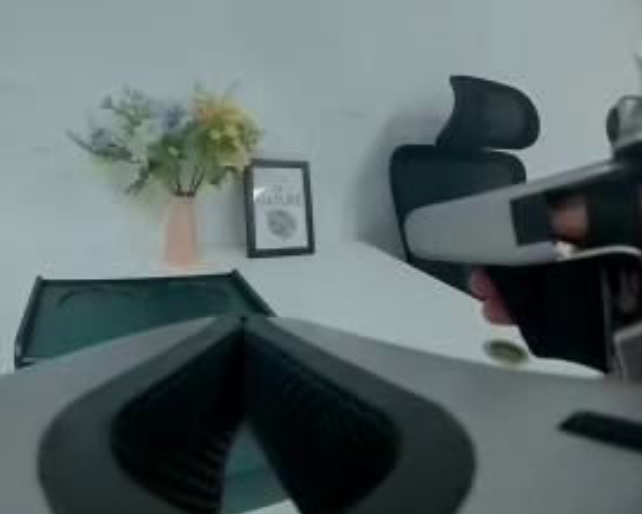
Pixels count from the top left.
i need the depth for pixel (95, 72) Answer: 491 mm
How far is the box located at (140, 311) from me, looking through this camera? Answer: 348 mm
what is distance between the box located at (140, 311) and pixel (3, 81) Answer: 503 mm
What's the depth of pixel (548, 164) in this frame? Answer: 1400 mm
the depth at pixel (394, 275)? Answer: 744 mm
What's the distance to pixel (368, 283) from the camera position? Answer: 697 mm
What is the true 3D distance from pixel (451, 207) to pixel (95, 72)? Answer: 636 mm
